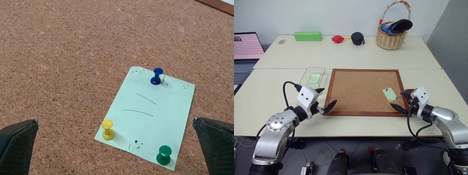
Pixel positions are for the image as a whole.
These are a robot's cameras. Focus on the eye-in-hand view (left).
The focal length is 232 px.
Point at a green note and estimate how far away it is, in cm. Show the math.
Position in the image: (147, 116)
Edges: (113, 99), (185, 128)
Apparent size = sqrt((185 - 113)^2 + (128 - 99)^2) = 78 px
True size ≈ 5.0 cm
Distance = focal length * true size / apparent size = 232 * 5.0 / 78 = 14.9 cm
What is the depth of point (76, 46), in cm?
19.8
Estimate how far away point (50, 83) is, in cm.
17.1
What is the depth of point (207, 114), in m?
0.157
